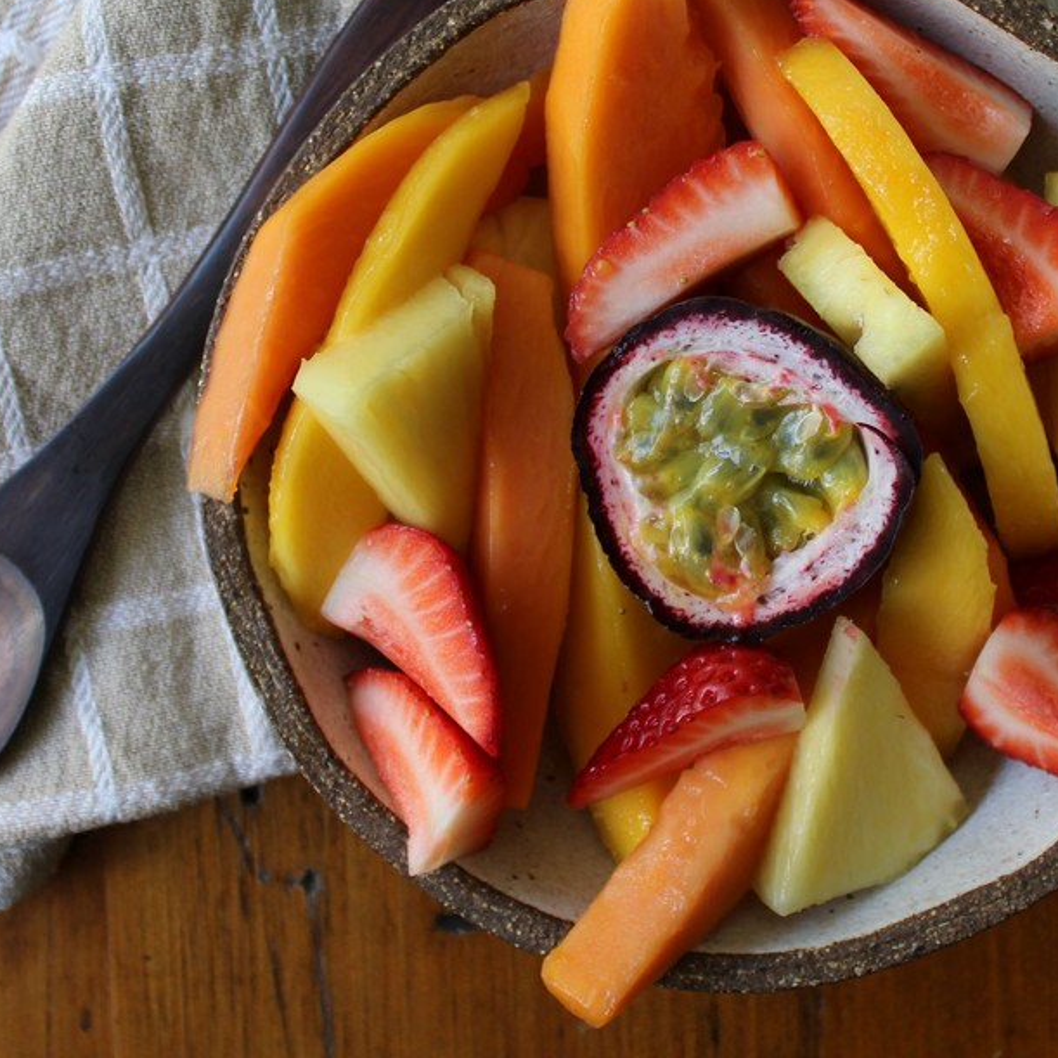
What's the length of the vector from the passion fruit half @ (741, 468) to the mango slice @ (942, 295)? Approx. 1.7 inches
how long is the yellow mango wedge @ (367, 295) Approx. 3.8 inches
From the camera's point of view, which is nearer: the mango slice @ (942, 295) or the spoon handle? The mango slice
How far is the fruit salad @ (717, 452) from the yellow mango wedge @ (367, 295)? Approx. 2.5 inches
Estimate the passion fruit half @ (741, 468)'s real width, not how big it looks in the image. Approx. 2.3 inches
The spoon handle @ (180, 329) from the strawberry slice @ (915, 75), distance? Approx. 5.9 inches
